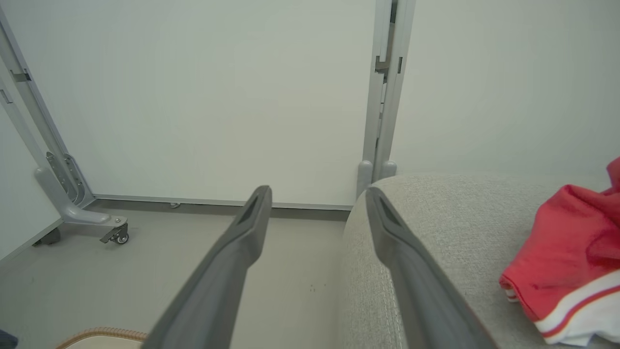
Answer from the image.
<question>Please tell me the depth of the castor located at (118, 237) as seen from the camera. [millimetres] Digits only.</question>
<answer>700</answer>
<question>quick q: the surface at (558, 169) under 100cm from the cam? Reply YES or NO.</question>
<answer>YES</answer>
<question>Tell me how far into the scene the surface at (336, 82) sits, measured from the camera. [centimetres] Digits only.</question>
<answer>57.4</answer>
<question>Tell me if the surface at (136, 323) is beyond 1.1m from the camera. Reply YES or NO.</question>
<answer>NO</answer>
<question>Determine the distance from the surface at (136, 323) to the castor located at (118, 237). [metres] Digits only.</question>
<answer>0.302</answer>
